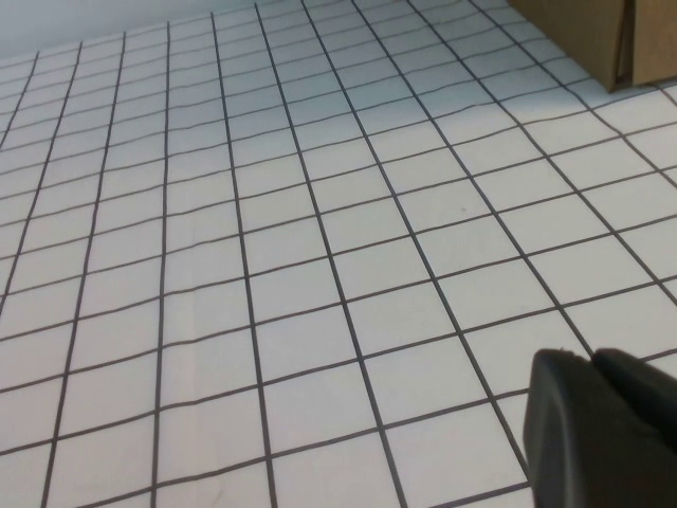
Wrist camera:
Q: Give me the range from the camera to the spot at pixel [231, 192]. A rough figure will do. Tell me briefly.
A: The distance between the lens and the spot at pixel [231, 192] is 418 millimetres.
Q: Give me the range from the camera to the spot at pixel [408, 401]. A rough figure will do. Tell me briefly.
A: The distance between the lens and the spot at pixel [408, 401] is 271 millimetres.
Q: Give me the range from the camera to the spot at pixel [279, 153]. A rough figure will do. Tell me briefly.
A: The distance between the lens and the spot at pixel [279, 153] is 444 millimetres.
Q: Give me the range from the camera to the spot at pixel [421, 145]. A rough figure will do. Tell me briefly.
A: The distance between the lens and the spot at pixel [421, 145] is 423 millimetres.
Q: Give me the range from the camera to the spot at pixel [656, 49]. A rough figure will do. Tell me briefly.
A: The distance between the lens and the spot at pixel [656, 49] is 410 millimetres.
